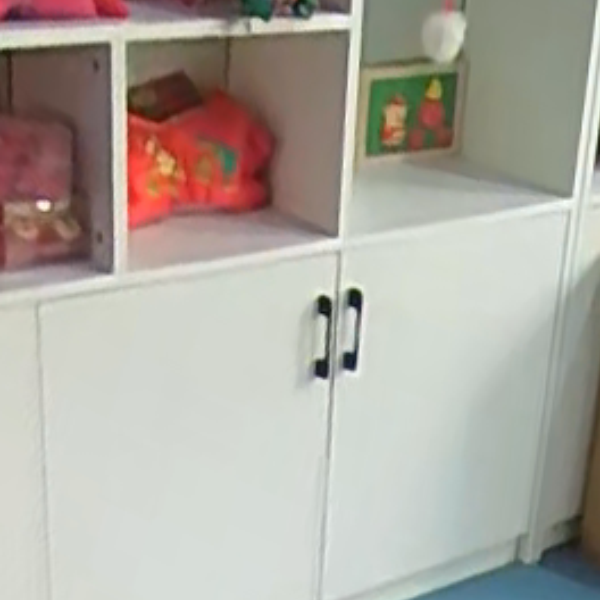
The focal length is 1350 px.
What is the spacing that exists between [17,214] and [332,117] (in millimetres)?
388

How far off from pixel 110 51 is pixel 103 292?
0.864 ft

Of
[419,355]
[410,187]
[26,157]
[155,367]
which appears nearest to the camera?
[26,157]

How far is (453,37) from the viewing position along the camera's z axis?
65.96 inches

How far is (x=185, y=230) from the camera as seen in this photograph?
1.742 meters

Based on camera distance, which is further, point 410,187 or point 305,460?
point 410,187

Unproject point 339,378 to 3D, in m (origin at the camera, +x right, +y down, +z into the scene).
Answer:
(0.052, 0.104, 1.778)

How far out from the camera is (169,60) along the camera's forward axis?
1793 mm

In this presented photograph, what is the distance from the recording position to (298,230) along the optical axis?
1706mm

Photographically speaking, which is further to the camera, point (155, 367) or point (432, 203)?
point (432, 203)

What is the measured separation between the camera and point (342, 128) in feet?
5.421

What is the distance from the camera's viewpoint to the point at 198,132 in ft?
5.621

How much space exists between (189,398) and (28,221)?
0.997 ft

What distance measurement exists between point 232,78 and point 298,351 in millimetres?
354

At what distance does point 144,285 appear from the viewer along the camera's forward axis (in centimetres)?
156.6

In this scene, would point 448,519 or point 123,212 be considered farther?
point 448,519

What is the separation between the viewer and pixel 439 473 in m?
1.889

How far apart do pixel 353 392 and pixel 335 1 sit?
1.720 feet

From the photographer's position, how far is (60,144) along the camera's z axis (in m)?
1.527

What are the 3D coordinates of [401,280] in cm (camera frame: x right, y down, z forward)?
(13.2, -2.5, 175.9)

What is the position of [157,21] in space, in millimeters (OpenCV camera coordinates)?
(-148, -292, 1449)

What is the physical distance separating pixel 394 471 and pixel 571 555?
497 millimetres

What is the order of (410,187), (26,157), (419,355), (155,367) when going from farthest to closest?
(410,187)
(419,355)
(155,367)
(26,157)
